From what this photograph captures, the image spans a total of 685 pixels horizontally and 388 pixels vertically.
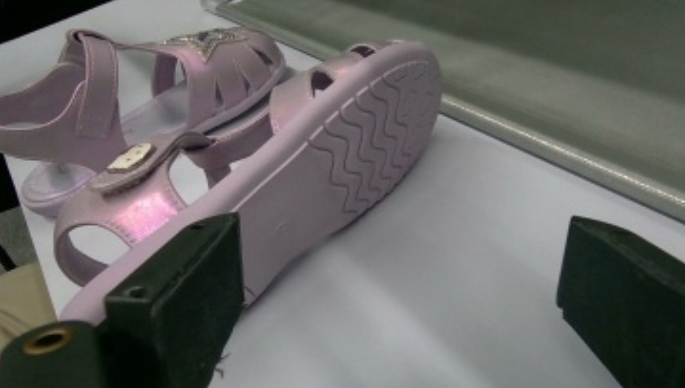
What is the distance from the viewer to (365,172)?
0.170 m

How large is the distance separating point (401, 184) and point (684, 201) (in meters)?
0.113

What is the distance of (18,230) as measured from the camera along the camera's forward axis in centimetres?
123.6

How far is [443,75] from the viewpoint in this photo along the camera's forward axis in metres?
0.254

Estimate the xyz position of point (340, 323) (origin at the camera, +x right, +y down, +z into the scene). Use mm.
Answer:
(-1, 50, 158)

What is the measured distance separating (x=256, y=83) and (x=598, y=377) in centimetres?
23.5

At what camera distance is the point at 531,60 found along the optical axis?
0.245 meters

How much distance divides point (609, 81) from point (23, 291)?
1.360 feet

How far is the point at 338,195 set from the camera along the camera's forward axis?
167 millimetres

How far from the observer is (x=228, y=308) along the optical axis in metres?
0.089

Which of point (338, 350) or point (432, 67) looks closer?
point (338, 350)

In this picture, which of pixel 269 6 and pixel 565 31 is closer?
pixel 565 31

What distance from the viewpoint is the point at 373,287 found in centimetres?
16.6

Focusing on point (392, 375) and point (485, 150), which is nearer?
point (392, 375)

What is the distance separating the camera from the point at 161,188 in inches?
5.67

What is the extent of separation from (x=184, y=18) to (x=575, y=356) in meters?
0.441

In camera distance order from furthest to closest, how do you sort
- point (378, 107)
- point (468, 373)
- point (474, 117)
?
point (474, 117), point (378, 107), point (468, 373)

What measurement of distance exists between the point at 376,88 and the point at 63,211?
0.392 feet

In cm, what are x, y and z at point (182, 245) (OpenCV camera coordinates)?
(-3.1, 1.0, 8.1)

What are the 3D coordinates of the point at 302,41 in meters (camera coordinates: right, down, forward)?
(-0.030, -0.117, 0.322)

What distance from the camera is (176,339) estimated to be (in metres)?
0.069

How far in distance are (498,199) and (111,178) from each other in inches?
6.01

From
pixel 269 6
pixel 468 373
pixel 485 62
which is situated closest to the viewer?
pixel 468 373
